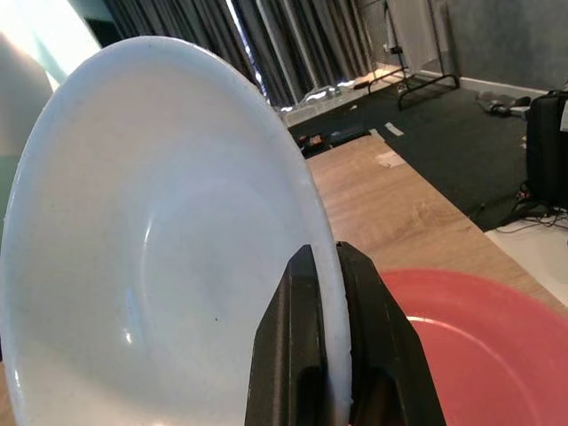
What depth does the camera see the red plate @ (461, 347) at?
That's 201 millimeters.
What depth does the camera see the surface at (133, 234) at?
That's 155 millimeters.
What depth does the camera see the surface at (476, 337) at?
That's 202 millimeters.
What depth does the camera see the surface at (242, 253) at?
That's 123 millimeters.
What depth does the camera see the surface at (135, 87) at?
That's 116 millimeters.
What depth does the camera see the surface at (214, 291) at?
That's 133 millimeters.
